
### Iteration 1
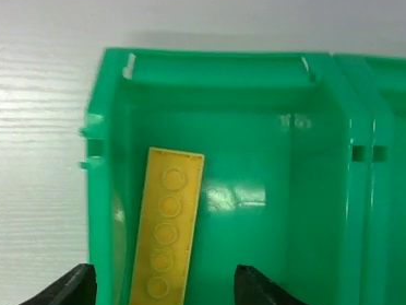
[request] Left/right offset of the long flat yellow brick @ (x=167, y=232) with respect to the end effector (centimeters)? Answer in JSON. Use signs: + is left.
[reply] {"left_cm": -0.2}

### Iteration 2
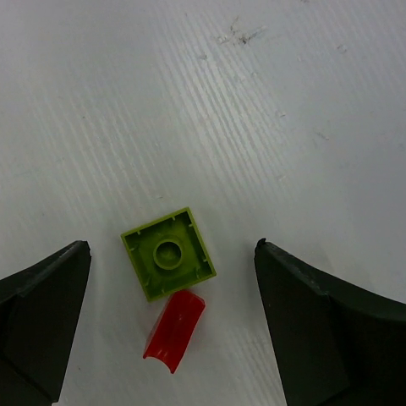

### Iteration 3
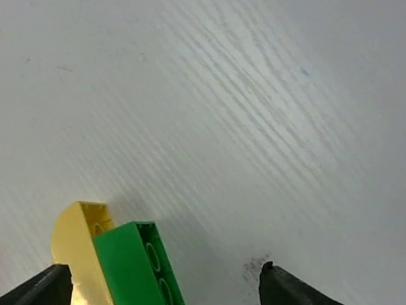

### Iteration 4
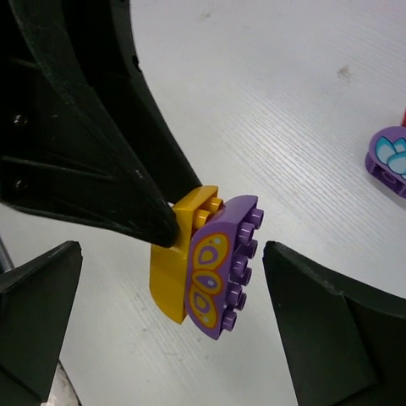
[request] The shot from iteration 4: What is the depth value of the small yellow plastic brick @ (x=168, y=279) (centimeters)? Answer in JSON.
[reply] {"answer_cm": 15.3}
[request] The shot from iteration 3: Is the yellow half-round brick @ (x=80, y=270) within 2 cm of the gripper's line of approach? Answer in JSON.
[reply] {"answer": false}
